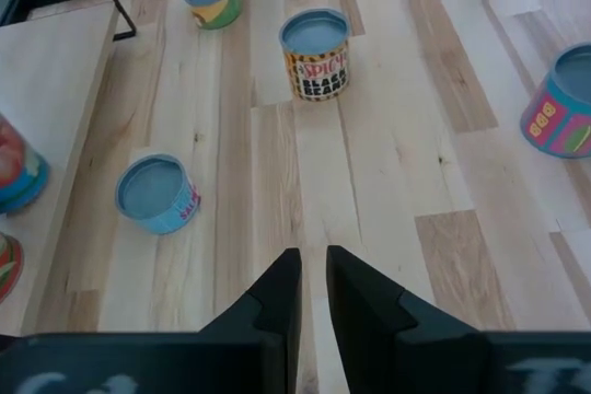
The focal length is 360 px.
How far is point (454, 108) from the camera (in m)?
0.329
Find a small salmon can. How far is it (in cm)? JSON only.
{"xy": [158, 198], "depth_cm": 30.9}
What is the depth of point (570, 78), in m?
0.262
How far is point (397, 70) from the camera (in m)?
0.364
